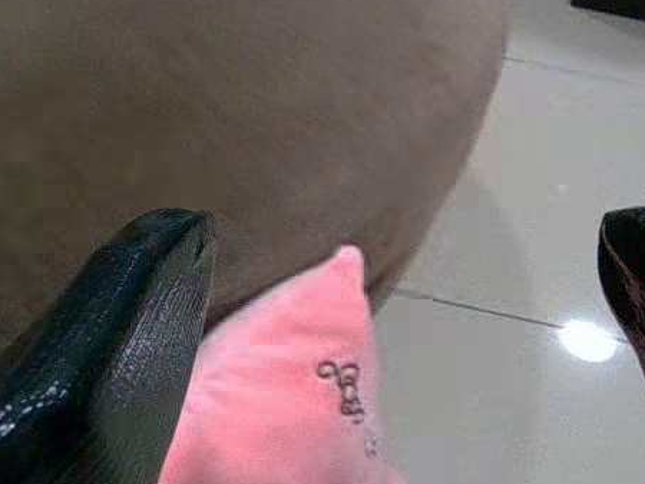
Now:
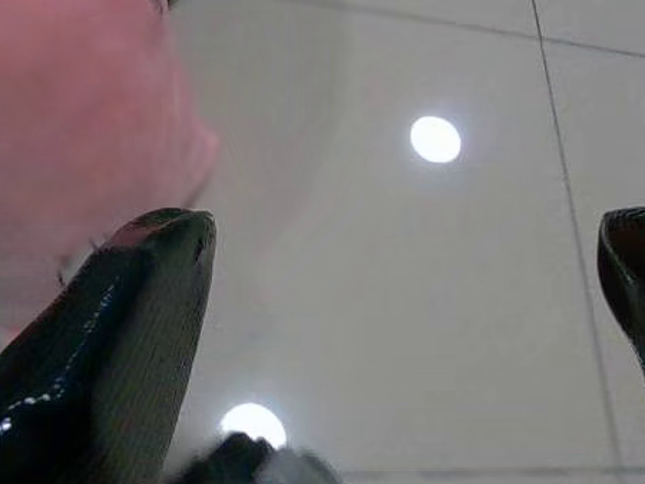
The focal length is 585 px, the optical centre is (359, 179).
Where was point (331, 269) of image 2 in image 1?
out of view
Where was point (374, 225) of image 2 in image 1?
out of view
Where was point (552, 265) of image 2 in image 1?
out of view
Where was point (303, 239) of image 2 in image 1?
out of view
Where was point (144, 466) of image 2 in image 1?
on the gripper
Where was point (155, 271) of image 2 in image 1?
on the gripper
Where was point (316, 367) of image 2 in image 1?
out of view
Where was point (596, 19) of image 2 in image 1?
out of view
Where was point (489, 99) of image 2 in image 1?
out of view
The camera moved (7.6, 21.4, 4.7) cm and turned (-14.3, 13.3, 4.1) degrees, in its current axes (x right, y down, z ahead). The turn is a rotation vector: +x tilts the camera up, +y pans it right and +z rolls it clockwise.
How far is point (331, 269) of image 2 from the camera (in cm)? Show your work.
Same point in image 1: out of view, so can't triangulate
Depth by eye ≈ 61.2 cm
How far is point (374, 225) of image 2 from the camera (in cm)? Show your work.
Same point in image 1: out of view, so can't triangulate
Depth by eye ≈ 65.0 cm
